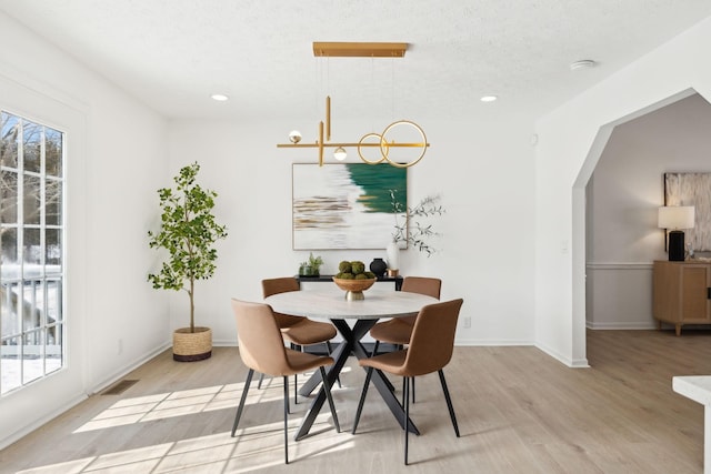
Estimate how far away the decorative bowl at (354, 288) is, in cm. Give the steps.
Edges: (333, 280), (375, 280)
Actual size ≈ 29.6 cm
Apparent size = 375 - 333 = 42 px
Focal length ≈ 440 px
Depth = focal length × actual size / apparent size = 440 × 29.6 / 42 = 310.1 cm
